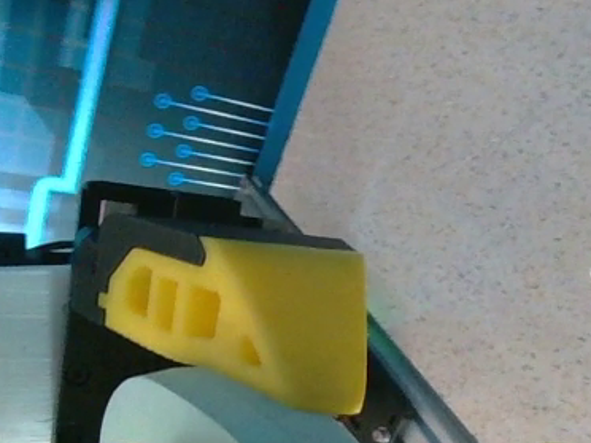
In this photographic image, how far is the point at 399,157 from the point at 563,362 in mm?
231

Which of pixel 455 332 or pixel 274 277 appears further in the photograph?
pixel 455 332

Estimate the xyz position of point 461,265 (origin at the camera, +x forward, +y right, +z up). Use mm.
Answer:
(463, 125, -34)

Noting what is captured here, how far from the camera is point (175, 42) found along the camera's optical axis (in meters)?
0.698

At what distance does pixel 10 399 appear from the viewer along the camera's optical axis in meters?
0.168

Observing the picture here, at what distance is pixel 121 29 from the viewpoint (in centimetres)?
67.0

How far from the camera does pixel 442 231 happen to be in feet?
1.589

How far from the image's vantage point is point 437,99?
1.669 ft

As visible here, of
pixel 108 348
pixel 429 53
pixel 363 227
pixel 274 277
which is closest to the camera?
pixel 274 277

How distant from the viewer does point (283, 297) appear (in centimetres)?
11.3

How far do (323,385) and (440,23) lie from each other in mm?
469

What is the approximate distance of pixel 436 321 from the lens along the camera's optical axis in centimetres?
47.9

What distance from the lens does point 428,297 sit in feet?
1.606

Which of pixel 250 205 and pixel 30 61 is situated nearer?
pixel 30 61

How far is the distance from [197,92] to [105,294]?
0.619 metres

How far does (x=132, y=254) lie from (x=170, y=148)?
0.636 meters

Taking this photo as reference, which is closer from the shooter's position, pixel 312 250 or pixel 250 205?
pixel 312 250

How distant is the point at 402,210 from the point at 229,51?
0.317m

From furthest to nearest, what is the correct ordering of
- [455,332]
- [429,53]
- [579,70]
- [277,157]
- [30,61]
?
[277,157] > [30,61] > [429,53] > [455,332] > [579,70]

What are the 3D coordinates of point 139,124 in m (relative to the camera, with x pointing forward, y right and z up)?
(0.726, -0.178, 0.110)

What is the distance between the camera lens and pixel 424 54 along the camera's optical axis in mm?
530

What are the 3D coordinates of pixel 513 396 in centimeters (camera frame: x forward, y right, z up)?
(40.6, 14.7, -11.8)

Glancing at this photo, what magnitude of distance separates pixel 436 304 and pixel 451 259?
38mm
